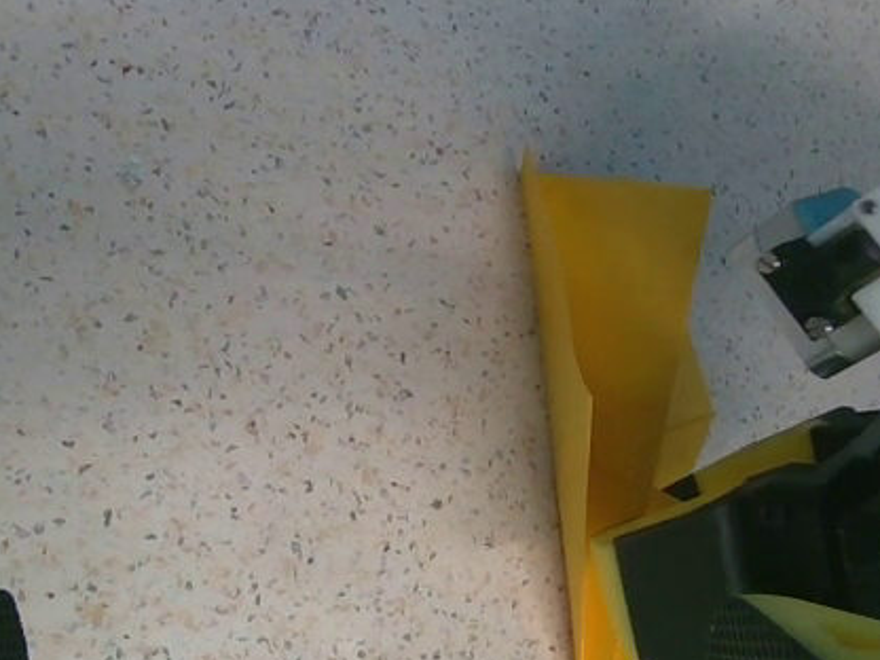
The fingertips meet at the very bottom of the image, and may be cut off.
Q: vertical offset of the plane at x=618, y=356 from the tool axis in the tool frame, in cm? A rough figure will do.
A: 7 down
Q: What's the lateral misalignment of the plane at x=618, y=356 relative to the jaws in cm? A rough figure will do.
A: 9 right
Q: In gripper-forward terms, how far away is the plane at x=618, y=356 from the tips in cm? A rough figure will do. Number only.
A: 20
